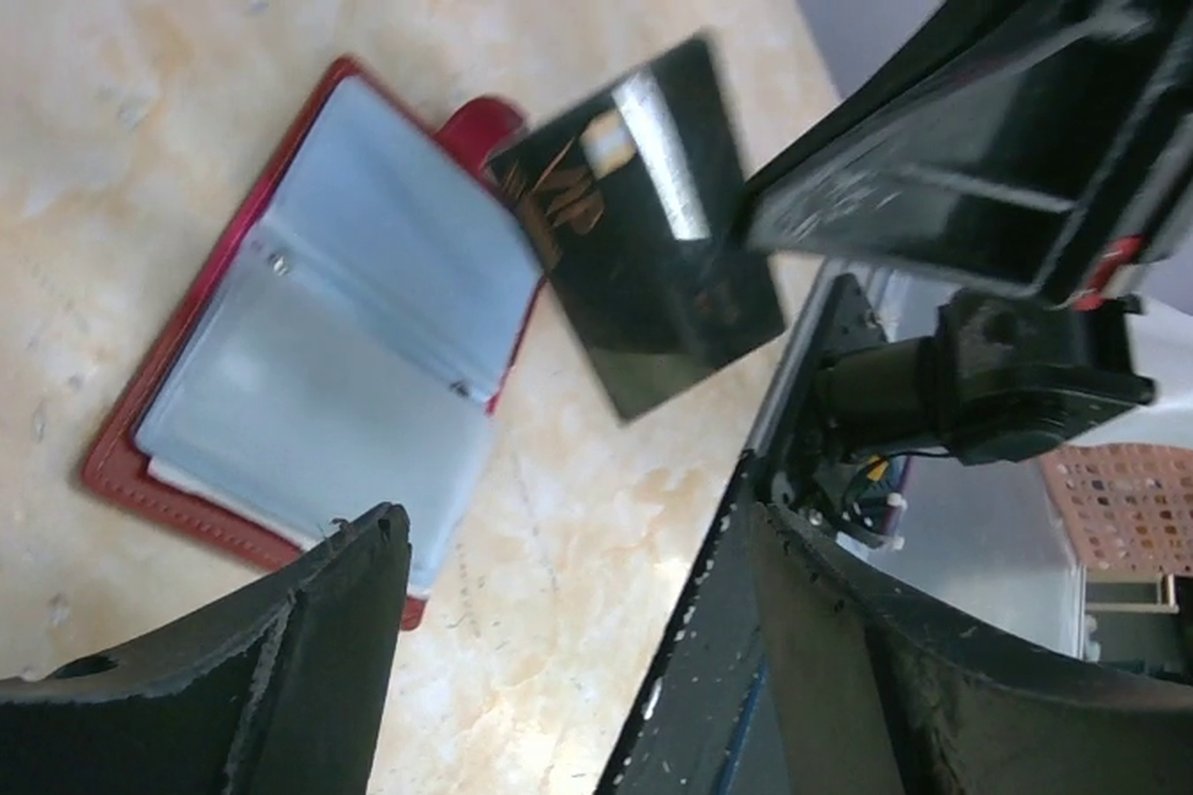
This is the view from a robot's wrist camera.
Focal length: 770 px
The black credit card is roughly 0.050 m across.
